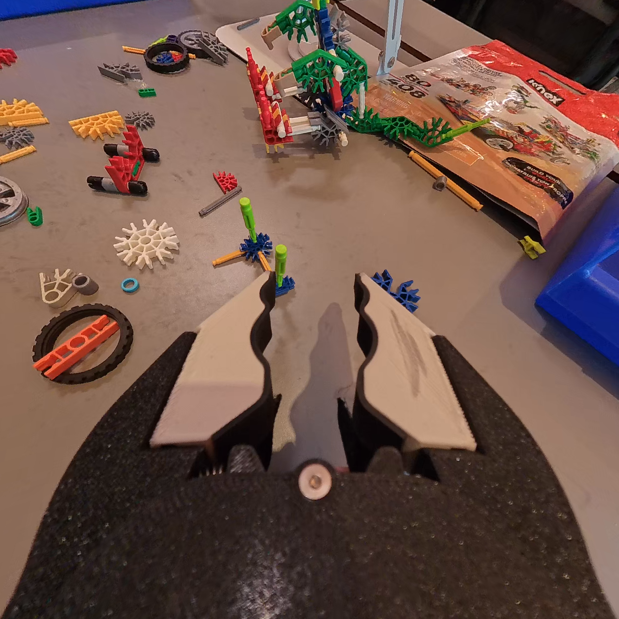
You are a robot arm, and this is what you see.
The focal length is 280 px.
**How far back from the lens is the blue bin located at (600, 296)?
a: 32.5 centimetres
b: 7.2 centimetres
c: 15.3 centimetres
d: 3.4 centimetres**
c

**From the blue bin located at (600, 296), how far is the printed bag located at (504, 118)?
a: 47.5 centimetres
b: 26.4 centimetres**
b

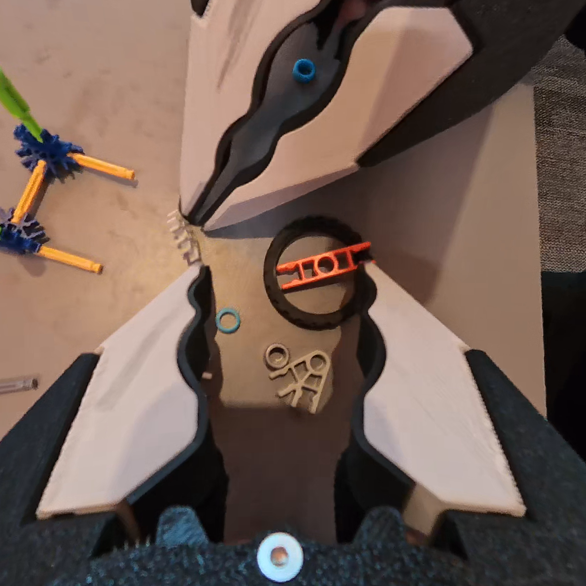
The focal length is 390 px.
**How far back from the lens is the point at (291, 162)?
a: 26.2 centimetres
b: 6.0 centimetres
c: 12.5 centimetres**
c

**From the point at (406, 26), how far is the tan connector located at (299, 381)?
a: 6.9 centimetres
b: 11.4 centimetres**
b

